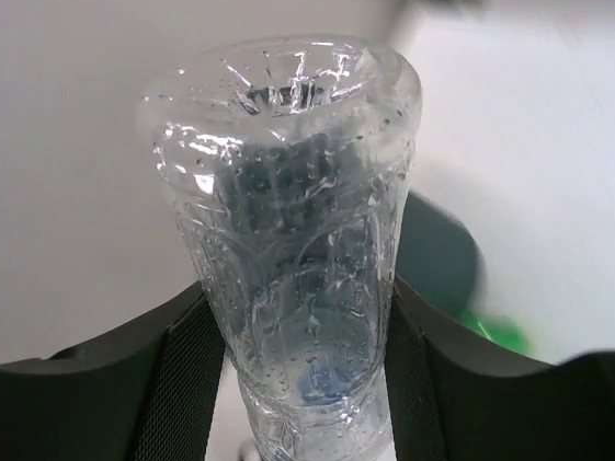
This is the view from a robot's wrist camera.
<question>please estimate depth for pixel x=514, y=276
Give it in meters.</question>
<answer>approximately 0.461 m</answer>
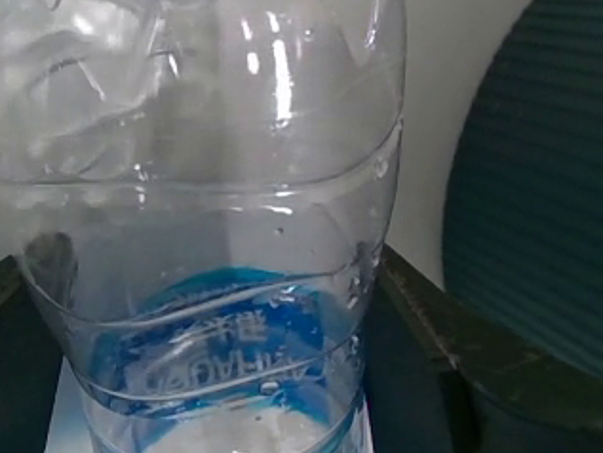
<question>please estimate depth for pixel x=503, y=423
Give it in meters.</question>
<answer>approximately 0.067 m</answer>
